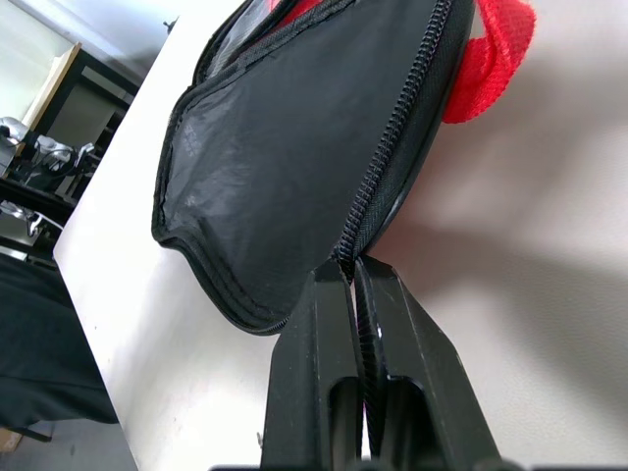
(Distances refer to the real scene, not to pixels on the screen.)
How far are the point at <476, 206> and the point at <94, 334> from each other?

37.8 centimeters.

how far the point at <369, 340> from the point at <406, 399>

1.3 centimeters.

what is distance of the point at <406, 399> to the camera

6.2 centimeters.

What's the depth to the point at <610, 343>?

9.6 centimeters.

